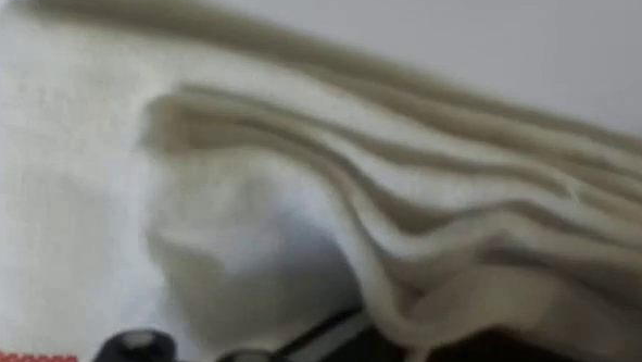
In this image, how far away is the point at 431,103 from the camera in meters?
0.149

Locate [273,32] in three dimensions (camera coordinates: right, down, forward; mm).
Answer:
(-9, -27, 146)

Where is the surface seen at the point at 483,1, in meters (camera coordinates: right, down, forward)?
(0.028, -0.031, 0.145)

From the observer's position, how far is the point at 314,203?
0.148 meters

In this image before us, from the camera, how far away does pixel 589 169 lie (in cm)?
15.2

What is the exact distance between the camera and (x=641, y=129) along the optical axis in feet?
0.498

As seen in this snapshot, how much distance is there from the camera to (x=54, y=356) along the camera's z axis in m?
0.157

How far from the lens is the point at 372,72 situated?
14.8 centimetres

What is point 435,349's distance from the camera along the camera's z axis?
0.491ft

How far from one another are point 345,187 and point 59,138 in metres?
0.054

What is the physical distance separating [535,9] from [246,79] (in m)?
0.052

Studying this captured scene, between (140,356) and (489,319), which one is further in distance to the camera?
(489,319)

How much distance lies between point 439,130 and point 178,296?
0.192 ft

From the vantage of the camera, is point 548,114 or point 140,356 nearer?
point 140,356

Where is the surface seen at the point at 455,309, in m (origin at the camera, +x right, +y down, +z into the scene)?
(0.025, 0.024, 0.150)

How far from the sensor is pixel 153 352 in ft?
0.421

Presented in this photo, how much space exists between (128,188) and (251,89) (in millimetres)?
30

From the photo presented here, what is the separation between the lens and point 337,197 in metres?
0.147

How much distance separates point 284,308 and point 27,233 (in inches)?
2.06

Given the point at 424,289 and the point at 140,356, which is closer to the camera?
the point at 140,356
